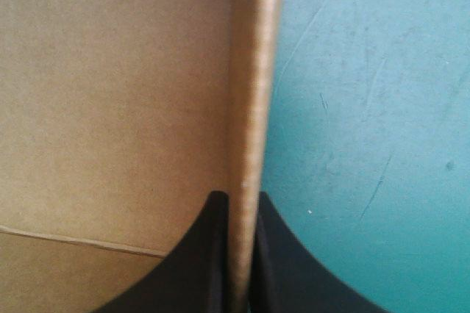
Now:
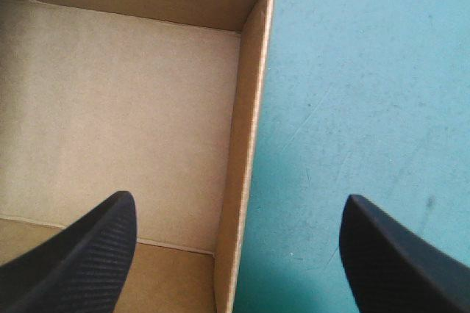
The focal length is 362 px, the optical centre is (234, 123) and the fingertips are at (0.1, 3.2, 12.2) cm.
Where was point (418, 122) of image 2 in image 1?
out of view
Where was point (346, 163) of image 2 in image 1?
[379, 77]
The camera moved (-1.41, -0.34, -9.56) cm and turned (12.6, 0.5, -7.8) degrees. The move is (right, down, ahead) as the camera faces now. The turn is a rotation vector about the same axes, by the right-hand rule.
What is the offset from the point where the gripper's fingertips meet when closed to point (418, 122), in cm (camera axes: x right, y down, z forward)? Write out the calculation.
Same point in image 1: out of view, so can't triangulate
Depth: about 28.6 cm
Right of the camera: about 14.3 cm
Down from the camera: about -0.1 cm
From the fingertips = (right, down, depth) - fingertips = (14.3, -0.1, 28.6) - (0.1, 3.2, 12.2) = (14.2, -3.3, 16.4) cm
Would the fingertips close on that exact spot? no
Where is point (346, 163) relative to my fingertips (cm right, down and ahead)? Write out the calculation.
Same point in image 1: (379, 77)
Lens distortion: small
Without the rotation = (379, 77) rotated by (-12.6, -0.5, 7.8) degrees = (375, 177)
Parallax in x = 375 - 346 = 29 px
Pixels from centre = 375 - 234 = 141 px
Depth = (focal length * move right - pixels from centre * move ahead) / parallax = (362 * (-1.41) - 141 * (-9.56)) / 29 = (-510.42 - (-1347.96)) / 29 = 837.54 / 29 = 28.9 cm
Right of the camera = (x - centre x) * depth / focal length = (346 - 234) * 28.9 / 362 = 8.9 cm
Down from the camera = (y - centre y) * depth / focal length = (163 - 123) * 28.9 / 362 = 3.2 cm
From the fingertips = (right, down, depth) - fingertips = (8.9, 3.2, 28.9) - (0.1, 3.2, 12.2) = (8.8, 0.0, 16.7) cm
Would the fingertips close on that exact spot? no
